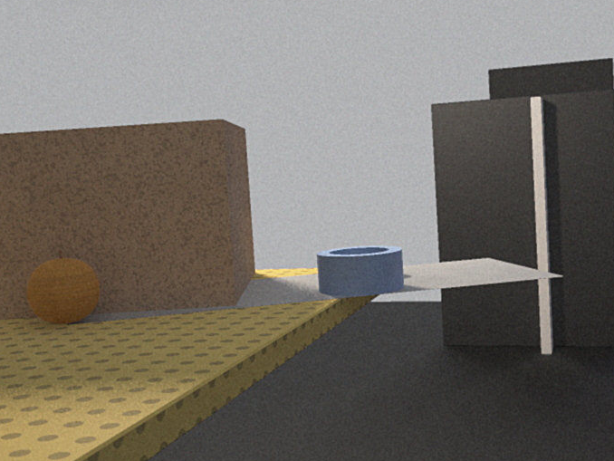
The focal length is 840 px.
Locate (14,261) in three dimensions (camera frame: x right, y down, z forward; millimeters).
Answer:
(-346, 36, 1001)

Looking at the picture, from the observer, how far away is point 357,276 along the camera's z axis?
1013 mm

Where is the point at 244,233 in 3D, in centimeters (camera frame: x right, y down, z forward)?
(-8.6, 0.4, 115.9)

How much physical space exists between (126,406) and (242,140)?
67.0cm

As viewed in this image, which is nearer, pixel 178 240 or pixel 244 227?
pixel 178 240

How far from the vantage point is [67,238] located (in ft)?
3.27

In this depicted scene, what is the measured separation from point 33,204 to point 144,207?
131 mm

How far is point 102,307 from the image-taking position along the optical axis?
1.00 metres

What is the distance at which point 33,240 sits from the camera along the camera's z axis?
1.00m

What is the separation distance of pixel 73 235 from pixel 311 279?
0.34 m

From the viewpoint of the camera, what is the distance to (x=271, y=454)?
113.28 inches

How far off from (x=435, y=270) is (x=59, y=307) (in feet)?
1.73

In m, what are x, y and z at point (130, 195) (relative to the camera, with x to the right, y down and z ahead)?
(-0.207, -0.042, 0.993)

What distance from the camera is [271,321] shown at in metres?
0.88

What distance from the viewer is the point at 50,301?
3.008 ft

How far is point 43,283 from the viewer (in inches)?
36.19

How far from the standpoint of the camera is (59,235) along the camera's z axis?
39.29 inches

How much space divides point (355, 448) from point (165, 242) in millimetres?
2044

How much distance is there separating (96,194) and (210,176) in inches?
5.37
